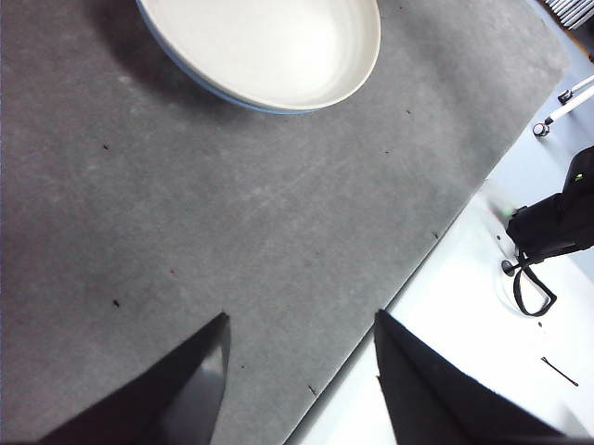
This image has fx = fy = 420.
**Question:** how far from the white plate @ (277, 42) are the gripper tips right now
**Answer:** 34.1cm.

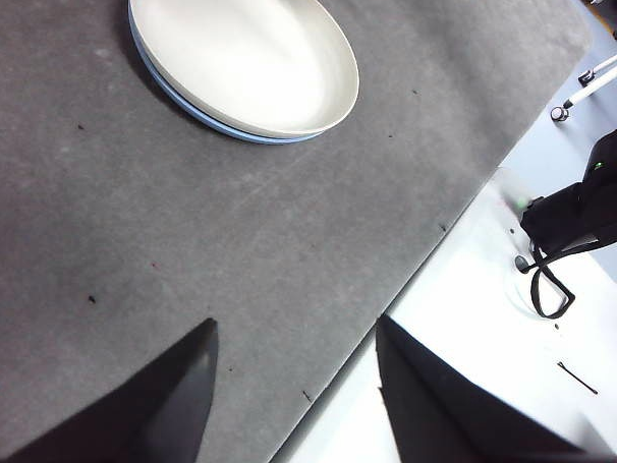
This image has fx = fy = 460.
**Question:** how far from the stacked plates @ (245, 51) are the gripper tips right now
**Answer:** 34.7cm.

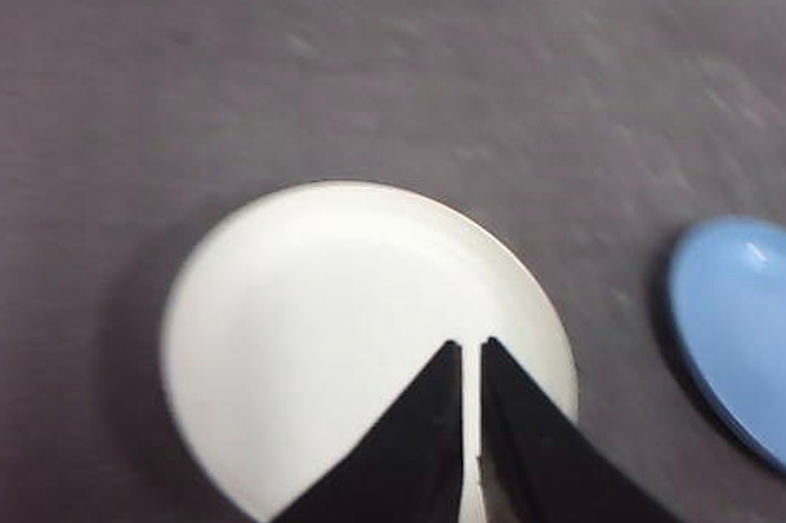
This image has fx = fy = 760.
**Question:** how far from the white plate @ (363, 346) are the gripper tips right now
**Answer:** 27.8cm.

